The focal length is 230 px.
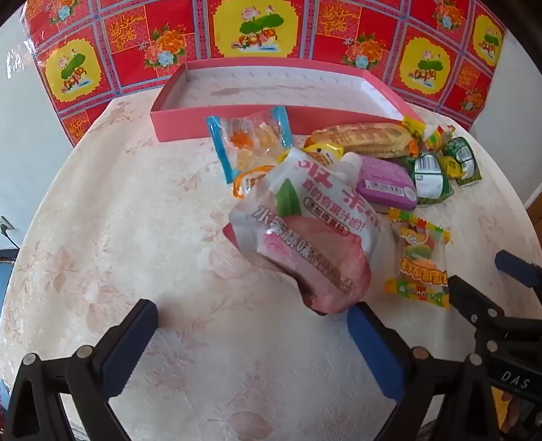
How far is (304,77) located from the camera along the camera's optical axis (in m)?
0.30

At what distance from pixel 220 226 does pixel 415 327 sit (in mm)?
136

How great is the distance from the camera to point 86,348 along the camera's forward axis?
5.4 centimetres

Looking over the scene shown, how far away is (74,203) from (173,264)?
0.379 ft

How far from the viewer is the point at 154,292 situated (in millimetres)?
109

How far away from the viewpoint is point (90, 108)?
0.27 metres

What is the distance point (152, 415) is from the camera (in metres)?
0.07

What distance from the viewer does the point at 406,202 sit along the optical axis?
14.3cm

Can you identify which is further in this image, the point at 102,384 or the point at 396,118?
the point at 396,118

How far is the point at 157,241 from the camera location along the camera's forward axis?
127 millimetres

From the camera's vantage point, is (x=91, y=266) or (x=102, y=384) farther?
(x=91, y=266)

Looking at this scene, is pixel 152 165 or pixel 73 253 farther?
pixel 152 165

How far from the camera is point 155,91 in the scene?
0.27 metres

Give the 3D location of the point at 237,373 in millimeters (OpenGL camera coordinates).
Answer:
(-14, -71, -90)

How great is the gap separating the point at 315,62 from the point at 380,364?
0.36 meters

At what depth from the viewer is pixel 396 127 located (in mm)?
172

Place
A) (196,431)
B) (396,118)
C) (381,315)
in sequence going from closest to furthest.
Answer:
(196,431) < (381,315) < (396,118)

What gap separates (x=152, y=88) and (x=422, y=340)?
425 millimetres

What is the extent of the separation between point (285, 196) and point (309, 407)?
3.94 inches

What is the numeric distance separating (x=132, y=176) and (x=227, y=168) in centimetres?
8.1

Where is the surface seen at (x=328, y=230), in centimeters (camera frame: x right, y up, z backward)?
(2.6, -0.4, -10.1)

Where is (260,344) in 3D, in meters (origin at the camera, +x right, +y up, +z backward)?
(-0.004, -0.060, -0.099)

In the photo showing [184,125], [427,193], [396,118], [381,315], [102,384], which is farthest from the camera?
[396,118]
